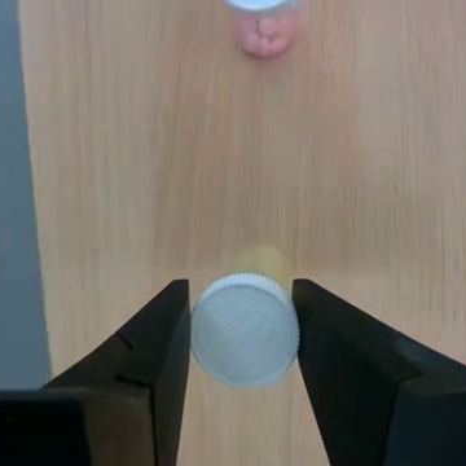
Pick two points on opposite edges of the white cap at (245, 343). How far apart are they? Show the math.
Actual size ≈ 2.6 cm
Edge pixels: (245, 273), (245, 385)
Size in the image = 385 − 273 = 112 px
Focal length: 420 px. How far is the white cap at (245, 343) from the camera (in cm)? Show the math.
Distance from the camera = focal length × actual size / size in the image = 420 × 2.6 / 112 = 9.8 cm
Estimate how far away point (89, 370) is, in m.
0.063
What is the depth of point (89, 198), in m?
0.181
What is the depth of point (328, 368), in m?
0.082
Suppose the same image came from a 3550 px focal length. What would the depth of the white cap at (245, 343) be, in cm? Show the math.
Distance from the camera = focal length × actual size / size in the image = 3550 × 2.6 / 112 = 82.4 cm
